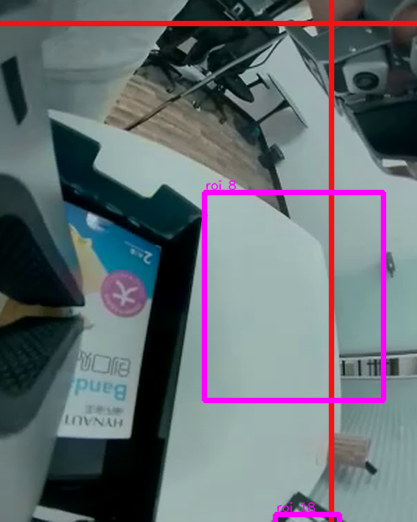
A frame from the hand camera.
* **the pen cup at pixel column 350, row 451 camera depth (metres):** 0.321
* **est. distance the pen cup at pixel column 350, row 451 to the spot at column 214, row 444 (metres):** 0.460
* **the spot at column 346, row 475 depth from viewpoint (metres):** 0.301
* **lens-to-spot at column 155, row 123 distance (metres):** 1.564
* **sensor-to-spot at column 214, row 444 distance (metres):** 0.159
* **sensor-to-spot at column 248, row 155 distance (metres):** 2.542
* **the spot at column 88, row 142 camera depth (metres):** 0.118
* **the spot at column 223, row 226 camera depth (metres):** 0.277
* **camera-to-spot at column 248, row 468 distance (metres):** 0.175
